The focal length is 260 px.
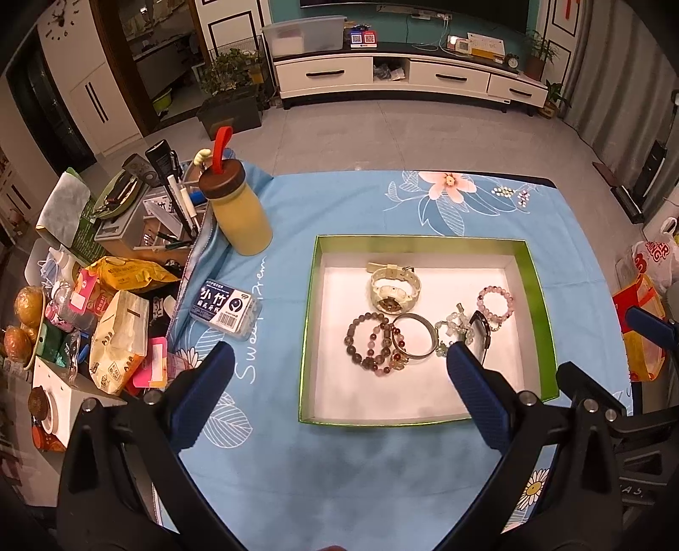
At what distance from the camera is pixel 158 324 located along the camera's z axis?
1.099ft

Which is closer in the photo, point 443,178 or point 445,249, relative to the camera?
point 445,249

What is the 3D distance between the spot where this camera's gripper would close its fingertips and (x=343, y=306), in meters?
0.204

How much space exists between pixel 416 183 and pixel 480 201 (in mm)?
124

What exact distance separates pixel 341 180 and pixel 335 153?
2.911 feet

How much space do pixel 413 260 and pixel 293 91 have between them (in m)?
1.603

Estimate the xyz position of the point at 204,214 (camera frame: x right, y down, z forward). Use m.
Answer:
(-0.186, -0.074, 0.321)

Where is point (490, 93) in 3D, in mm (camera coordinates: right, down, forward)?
(1101, -1278, 1334)

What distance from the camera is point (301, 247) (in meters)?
0.387

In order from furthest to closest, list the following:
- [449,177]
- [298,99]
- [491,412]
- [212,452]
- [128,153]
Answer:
1. [128,153]
2. [298,99]
3. [449,177]
4. [212,452]
5. [491,412]

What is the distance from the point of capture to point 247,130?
4.698ft

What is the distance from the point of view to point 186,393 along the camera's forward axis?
0.070 metres

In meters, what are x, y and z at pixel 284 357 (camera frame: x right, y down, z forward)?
(-0.068, 0.110, 0.307)

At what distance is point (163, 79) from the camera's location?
1.830m

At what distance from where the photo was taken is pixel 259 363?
30.3 cm

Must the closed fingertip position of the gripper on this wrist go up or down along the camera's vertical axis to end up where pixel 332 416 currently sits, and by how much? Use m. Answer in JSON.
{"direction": "down", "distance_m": 0.135}

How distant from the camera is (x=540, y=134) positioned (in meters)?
1.375

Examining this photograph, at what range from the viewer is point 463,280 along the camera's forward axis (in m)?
0.338

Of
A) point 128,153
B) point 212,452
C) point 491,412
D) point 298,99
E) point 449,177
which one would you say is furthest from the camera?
point 128,153

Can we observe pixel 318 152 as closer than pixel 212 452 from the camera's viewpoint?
No

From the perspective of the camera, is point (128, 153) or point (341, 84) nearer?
point (341, 84)

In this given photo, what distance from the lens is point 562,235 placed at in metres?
0.366

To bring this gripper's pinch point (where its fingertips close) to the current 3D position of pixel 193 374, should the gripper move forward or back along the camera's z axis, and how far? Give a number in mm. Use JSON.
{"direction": "back", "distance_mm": 51}

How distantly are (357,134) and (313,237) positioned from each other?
1.164 m

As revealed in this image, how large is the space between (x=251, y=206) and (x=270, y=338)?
17.8 centimetres

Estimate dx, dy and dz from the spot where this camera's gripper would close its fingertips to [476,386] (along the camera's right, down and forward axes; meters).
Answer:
(0.051, 0.009, -0.050)

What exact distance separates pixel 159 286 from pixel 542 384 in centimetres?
55.7
